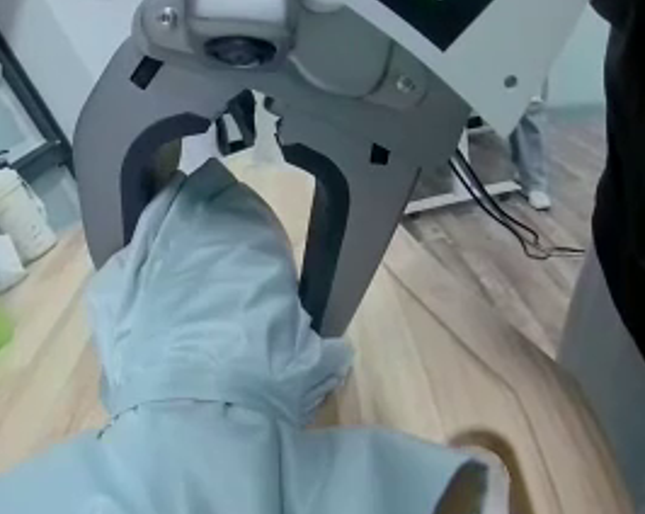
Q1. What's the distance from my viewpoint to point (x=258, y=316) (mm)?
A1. The depth is 127 mm.

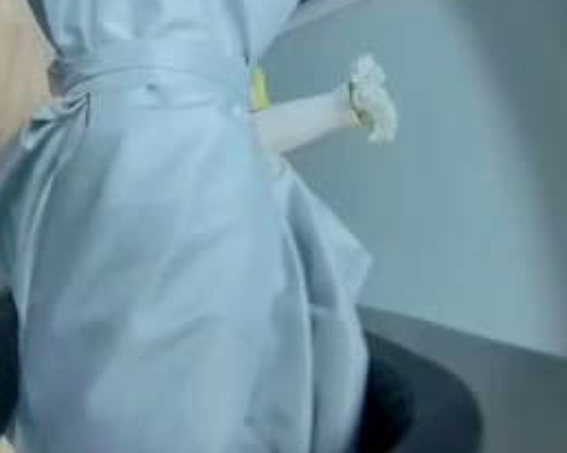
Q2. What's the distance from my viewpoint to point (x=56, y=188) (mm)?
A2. The depth is 63 mm.

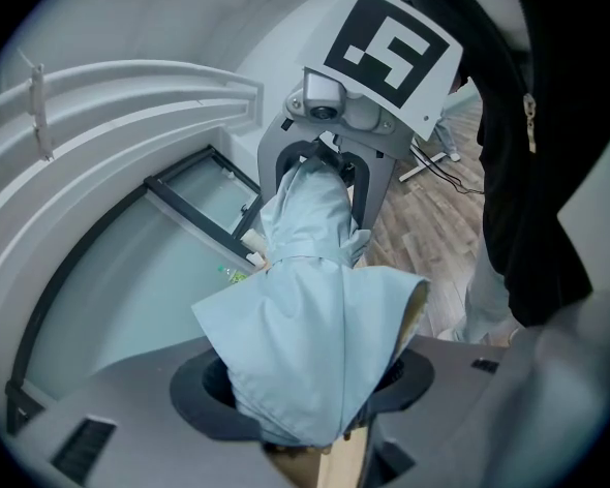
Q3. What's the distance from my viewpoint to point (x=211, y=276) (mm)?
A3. The depth is 1064 mm.

